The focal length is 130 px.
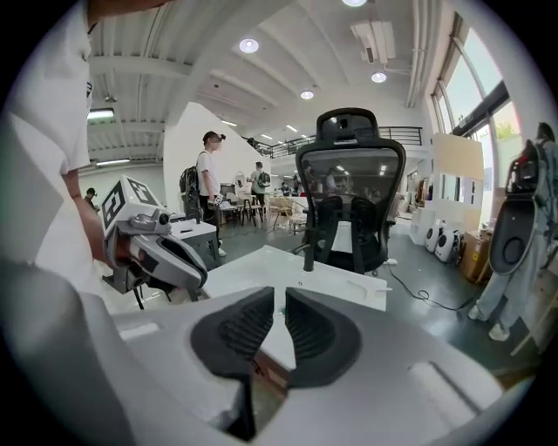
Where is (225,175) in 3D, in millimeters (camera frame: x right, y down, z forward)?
(-1672, -1423, 3719)

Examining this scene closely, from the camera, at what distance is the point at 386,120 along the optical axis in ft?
11.624

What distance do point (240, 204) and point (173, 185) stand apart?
1621 mm

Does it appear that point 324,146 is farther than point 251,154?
No

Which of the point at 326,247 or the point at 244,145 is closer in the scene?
the point at 326,247

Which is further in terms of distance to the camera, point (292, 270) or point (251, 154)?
point (251, 154)

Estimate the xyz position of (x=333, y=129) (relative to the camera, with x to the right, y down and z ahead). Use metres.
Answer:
(0.245, -0.429, 0.510)

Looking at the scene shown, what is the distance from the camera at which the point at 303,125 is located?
17.314ft

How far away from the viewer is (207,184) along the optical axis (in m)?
1.369

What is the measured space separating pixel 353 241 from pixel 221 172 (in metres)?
3.975

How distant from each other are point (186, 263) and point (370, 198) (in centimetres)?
71.3

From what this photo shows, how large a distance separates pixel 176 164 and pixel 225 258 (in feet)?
7.960

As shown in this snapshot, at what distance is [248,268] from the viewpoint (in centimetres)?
55.2

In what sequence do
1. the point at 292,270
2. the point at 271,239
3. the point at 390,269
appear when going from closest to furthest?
1. the point at 292,270
2. the point at 390,269
3. the point at 271,239

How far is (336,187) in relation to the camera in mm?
623

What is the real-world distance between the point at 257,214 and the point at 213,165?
2.256 meters

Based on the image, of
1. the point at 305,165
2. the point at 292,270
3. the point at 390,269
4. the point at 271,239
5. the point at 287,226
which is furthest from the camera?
the point at 287,226

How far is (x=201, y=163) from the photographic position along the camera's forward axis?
130.9 centimetres

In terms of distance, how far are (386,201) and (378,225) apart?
0.129 metres

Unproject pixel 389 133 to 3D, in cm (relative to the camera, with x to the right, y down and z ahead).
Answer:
(434.0, -353.0, 374.1)

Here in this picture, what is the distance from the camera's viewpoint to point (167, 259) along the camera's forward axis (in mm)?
119

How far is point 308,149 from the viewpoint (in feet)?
1.953

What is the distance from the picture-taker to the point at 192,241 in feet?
3.296
